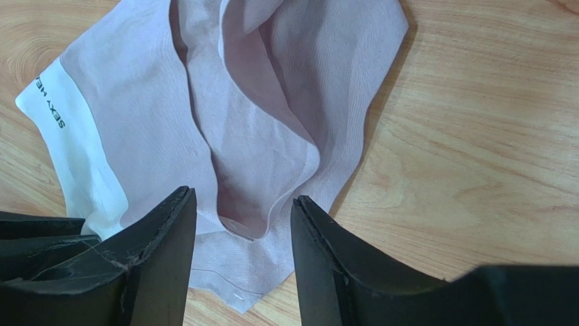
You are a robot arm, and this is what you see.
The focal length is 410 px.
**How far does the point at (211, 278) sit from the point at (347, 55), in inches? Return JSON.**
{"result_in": 6.1}

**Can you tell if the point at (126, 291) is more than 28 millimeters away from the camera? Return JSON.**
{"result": true}

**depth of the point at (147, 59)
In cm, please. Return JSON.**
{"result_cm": 23.6}

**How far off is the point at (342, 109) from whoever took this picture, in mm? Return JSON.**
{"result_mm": 188}

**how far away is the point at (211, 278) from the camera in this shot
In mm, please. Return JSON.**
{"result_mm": 249}

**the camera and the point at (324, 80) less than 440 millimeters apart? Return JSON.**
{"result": true}

